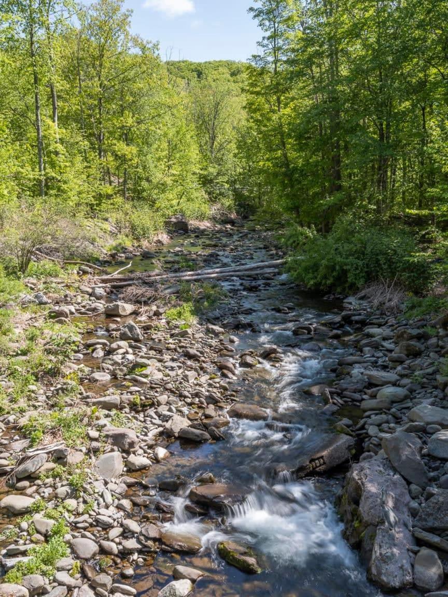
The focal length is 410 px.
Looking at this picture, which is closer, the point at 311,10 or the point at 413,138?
the point at 413,138

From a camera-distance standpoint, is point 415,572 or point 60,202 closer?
point 415,572

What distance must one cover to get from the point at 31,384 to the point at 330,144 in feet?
52.8

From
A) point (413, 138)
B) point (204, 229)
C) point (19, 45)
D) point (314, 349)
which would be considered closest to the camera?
point (314, 349)

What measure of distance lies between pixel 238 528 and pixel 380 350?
5852mm

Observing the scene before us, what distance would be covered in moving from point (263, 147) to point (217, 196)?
1865 centimetres

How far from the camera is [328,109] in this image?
16984mm

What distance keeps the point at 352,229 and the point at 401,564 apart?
12732 mm

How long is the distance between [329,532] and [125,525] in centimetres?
247

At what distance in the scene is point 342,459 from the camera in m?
6.04

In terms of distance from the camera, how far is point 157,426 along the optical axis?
6.90 metres

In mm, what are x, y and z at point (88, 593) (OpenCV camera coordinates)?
(-1318, 2876, 3990)

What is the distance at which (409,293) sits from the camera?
1187 cm

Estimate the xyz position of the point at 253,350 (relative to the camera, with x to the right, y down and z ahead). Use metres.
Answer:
(0.72, 1.28, 10.06)

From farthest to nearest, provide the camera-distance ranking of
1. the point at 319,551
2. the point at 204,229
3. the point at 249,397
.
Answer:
the point at 204,229 → the point at 249,397 → the point at 319,551

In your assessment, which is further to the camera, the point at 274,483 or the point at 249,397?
the point at 249,397

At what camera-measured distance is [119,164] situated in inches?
1001

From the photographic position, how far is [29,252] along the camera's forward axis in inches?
531

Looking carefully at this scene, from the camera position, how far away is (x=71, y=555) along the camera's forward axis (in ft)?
14.4

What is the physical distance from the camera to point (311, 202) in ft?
67.9

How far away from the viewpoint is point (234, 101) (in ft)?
183

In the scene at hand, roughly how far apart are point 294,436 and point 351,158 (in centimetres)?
1249

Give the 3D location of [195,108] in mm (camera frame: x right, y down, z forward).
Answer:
(-3434, -22678, 48812)
